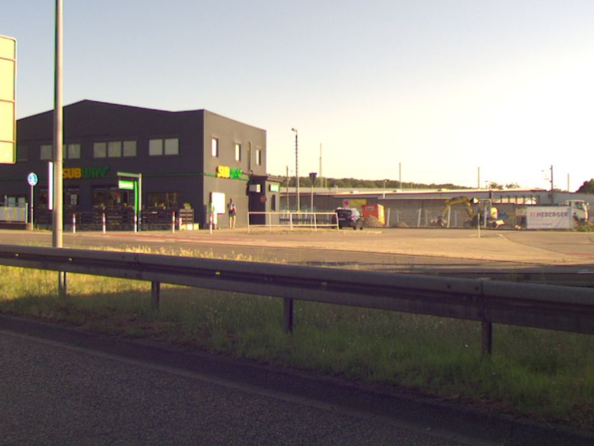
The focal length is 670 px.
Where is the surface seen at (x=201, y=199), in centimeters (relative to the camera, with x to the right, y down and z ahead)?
(-604, -146, 4190)

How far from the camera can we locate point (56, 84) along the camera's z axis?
13169 millimetres

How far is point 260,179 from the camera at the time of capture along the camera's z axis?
48.5 meters

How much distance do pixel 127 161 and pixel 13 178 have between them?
9.42 m

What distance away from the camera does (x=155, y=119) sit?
42919mm

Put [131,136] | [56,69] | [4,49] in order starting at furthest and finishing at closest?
1. [131,136]
2. [4,49]
3. [56,69]

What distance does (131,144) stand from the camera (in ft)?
143

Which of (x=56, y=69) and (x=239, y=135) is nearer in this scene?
(x=56, y=69)

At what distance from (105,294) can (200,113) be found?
33.8m

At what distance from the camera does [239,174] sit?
153 feet

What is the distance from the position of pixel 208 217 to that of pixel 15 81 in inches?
1001

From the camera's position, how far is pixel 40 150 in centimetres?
4607

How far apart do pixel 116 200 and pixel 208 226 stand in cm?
1186

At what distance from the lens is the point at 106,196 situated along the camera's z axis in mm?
44354

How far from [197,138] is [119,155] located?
231 inches

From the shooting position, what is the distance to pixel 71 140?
147 feet

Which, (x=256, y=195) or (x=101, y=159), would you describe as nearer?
(x=101, y=159)

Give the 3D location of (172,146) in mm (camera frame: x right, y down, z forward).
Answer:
(-8013, -4731, 42595)

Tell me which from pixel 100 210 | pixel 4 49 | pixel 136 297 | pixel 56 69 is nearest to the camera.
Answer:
pixel 136 297

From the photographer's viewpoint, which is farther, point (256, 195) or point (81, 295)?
point (256, 195)

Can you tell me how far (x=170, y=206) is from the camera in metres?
47.5

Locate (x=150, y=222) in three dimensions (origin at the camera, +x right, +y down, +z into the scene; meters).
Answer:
(-8.73, -0.04, 39.66)

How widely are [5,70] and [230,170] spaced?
1164 inches
